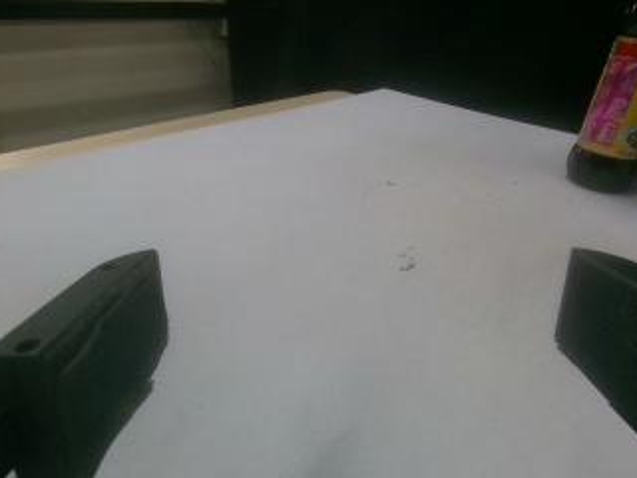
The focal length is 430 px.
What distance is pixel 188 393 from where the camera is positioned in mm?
186

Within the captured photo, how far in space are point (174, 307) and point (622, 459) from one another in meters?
0.21

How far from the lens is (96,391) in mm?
63

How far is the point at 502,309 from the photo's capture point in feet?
0.81

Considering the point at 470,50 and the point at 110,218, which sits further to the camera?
the point at 470,50

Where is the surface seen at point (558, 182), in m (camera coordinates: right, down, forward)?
(0.234, -0.055, 0.420)

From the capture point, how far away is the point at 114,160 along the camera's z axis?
387 millimetres

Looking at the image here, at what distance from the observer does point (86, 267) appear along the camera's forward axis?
0.26 m

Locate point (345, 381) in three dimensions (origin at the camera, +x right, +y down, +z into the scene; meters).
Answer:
(0.012, 0.065, 0.197)

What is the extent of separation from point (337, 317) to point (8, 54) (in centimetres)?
148.3

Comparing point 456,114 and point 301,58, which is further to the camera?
point 301,58

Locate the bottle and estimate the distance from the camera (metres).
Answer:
[632, 110], 0.365 metres

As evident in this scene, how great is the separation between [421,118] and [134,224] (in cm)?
41.1

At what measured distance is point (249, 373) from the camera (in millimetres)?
197

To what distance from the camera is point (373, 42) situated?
106.3 cm

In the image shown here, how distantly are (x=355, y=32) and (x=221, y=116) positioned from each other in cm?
65.5

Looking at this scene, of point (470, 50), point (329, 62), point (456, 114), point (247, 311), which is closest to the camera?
point (247, 311)

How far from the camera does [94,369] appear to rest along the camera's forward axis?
63 mm
